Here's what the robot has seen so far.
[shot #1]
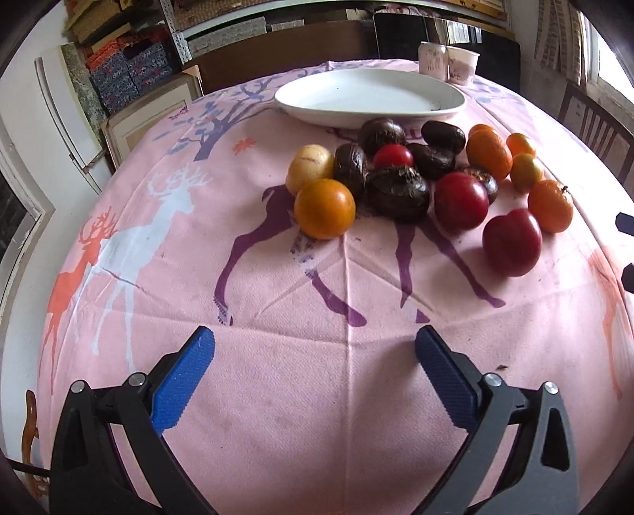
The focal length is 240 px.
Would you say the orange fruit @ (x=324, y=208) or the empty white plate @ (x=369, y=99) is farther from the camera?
The empty white plate is further.
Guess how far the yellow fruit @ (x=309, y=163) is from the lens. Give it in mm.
Its depth is about 152 mm.
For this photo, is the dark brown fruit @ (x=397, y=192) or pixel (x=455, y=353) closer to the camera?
That would be pixel (x=455, y=353).
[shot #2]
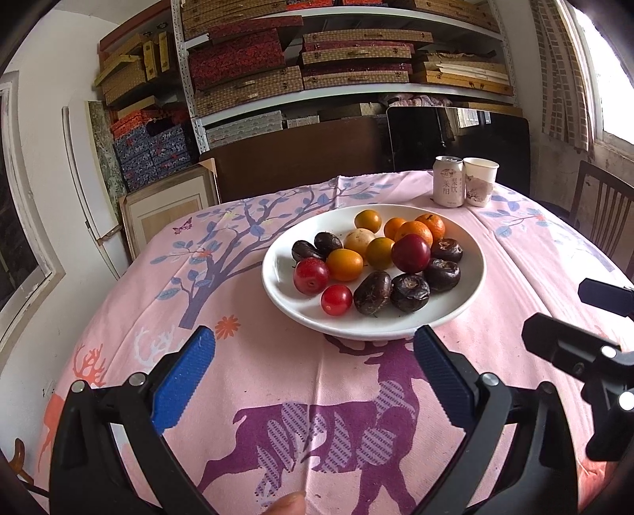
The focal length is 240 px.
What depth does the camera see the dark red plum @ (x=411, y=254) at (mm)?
About 224 mm.
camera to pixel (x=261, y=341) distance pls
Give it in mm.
225 mm or so.
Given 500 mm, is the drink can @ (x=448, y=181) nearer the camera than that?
yes
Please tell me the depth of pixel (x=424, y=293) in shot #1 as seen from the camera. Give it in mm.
Maybe 124 mm.
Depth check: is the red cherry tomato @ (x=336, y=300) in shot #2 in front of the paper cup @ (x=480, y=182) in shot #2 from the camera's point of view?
yes
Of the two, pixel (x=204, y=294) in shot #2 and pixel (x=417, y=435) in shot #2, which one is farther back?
Pixel (x=204, y=294) in shot #2, by depth.
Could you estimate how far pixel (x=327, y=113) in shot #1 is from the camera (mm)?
Estimated at 199 mm.
